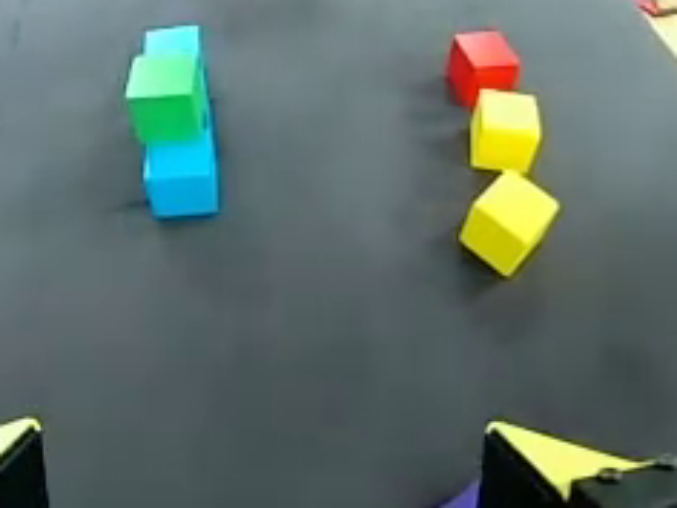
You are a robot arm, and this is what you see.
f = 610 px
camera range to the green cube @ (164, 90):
25.7 cm
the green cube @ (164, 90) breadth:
3.4 cm
